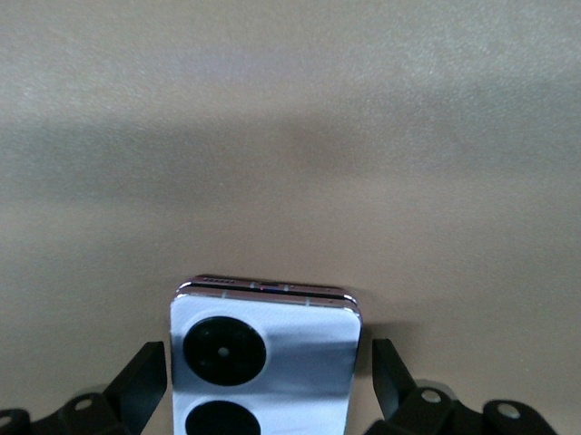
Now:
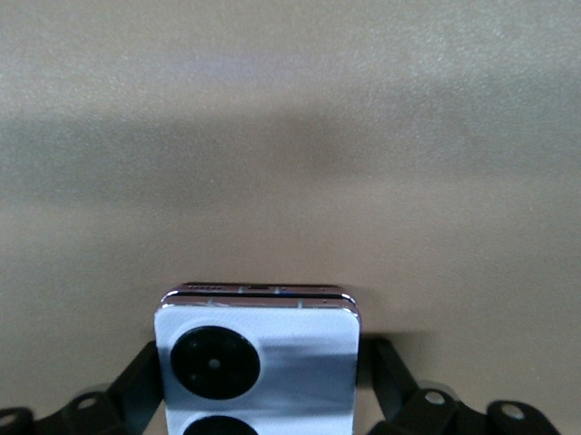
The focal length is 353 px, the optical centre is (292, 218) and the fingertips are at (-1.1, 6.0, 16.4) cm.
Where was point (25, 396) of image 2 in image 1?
[46, 386]
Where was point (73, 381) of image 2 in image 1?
[89, 372]
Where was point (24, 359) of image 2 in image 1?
[45, 351]
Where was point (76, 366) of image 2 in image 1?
[93, 357]
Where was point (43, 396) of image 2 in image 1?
[62, 386]
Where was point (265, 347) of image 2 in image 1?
[273, 339]
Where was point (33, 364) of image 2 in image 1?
[53, 356]
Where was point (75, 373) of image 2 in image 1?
[92, 364]
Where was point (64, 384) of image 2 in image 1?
[81, 374]
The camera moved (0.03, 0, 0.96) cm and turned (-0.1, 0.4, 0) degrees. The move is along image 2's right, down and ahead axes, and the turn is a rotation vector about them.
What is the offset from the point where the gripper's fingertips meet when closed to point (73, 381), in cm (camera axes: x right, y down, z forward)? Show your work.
Same point in image 1: (89, 372)
Lens distortion: small, but there's too little parallax to triangulate reliably
Estimated depth ≈ 14.7 cm
Right of the camera ≈ -9.3 cm
Down from the camera ≈ 6.9 cm
Offset = (right, down, depth) − fingertips = (-9.3, 6.9, 14.7) − (-1.1, 6.0, 16.4) = (-8.2, 0.9, -1.7) cm
Would the fingertips close on that exact spot? no
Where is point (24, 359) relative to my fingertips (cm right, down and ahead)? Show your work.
Same point in image 1: (45, 351)
Lens distortion: small
Corrected for the turn = (45, 351) rotated by (0.1, -0.4, 0) degrees = (41, 351)
Disparity in x = 41 − 24 = 17 px
Pixels from centre = 41 − 292 = -251 px
Depth = (focal length × move right − pixels from centre × move ahead) / disparity = (353 × 0.03 − (-251) × 0.96) / 17 = (10.59 − (-240.96)) / 17 = 251.55 / 17 = 14.8 cm
Right of the camera ≈ -11.4 cm
Down from the camera ≈ 6.0 cm
Offset = (right, down, depth) − fingertips = (-11.4, 6.0, 14.8) − (-1.1, 6.0, 16.4) = (-10.3, 0.0, -1.6) cm
Would the fingertips close on that exact spot? no
